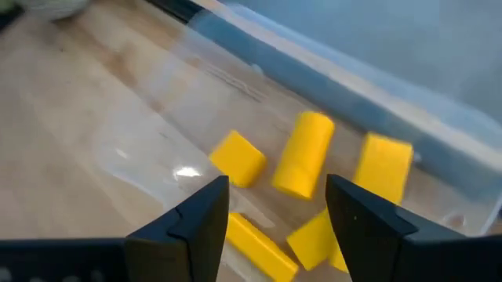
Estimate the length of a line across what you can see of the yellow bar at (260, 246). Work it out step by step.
Physical size ≈ 1.9 cm
Endpoints: (249, 259), (268, 238)
Size in the image = √((268 − 249)² + (259 − 238)²) = 28 px
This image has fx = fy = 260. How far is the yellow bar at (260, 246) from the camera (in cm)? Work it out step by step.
Distance from the camera = focal length × physical size / size in the image = 260 × 1.9 / 28 = 17.6 cm
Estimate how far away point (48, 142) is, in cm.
27.4
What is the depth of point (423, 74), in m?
0.218
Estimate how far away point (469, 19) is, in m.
0.227
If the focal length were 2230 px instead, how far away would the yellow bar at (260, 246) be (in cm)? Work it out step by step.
Distance from the camera = focal length × physical size / size in the image = 2230 × 1.9 / 28 = 151.3 cm
